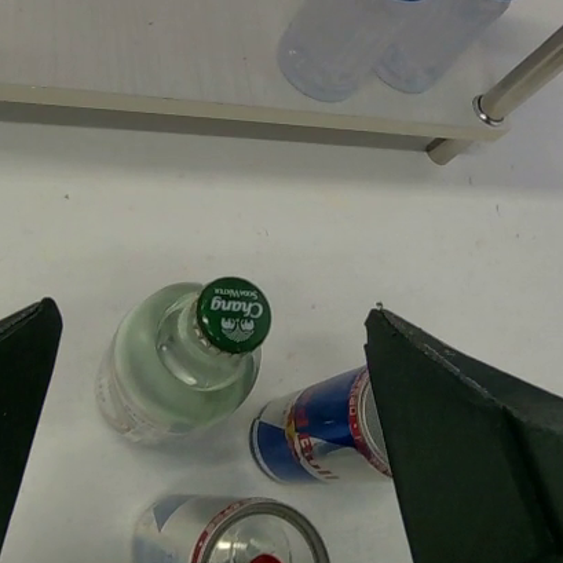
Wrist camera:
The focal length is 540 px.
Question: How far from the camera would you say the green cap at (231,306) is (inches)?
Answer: ~7.2 inches

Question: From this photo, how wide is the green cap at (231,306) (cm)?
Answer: ~2.6 centimetres

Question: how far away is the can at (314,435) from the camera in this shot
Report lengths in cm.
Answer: ~25.6 centimetres

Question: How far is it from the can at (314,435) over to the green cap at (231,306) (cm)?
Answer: ~10.8 centimetres

